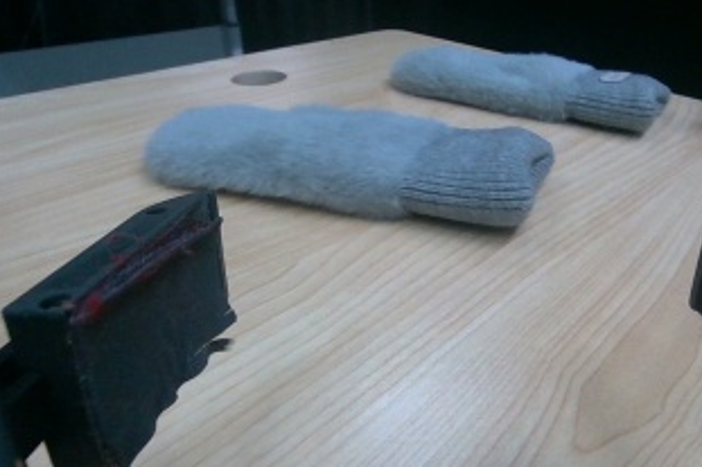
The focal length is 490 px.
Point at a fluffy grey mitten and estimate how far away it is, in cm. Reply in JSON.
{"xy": [378, 165], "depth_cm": 24.3}
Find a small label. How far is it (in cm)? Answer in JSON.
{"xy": [615, 77], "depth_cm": 35.5}
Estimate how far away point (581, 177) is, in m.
0.292
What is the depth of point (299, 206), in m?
0.257
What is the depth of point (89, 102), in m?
0.387
